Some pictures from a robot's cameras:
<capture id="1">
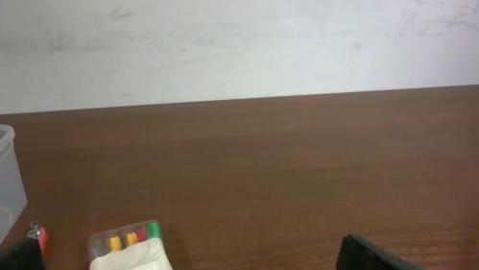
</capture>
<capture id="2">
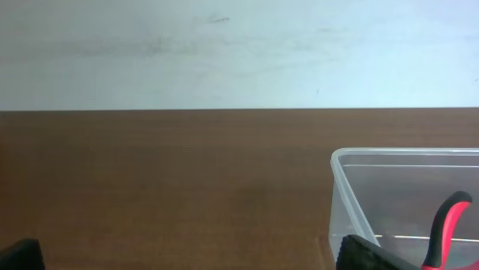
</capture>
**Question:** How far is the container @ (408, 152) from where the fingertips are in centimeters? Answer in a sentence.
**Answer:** The gap between the jaw tips and the container @ (408, 152) is about 26.6 cm.

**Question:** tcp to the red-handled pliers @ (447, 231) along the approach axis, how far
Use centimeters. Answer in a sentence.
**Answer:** Looking down the gripper's axis, the fingertips are behind the red-handled pliers @ (447, 231) by 13.2 cm.

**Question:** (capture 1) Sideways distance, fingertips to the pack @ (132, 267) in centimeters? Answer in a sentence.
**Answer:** The horizontal offset in the image from the tool tip to the pack @ (132, 267) is 4.9 cm left.

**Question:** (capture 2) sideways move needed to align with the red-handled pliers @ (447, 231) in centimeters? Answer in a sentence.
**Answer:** To be in line with the red-handled pliers @ (447, 231), the fingertips should slide 21.5 cm right.

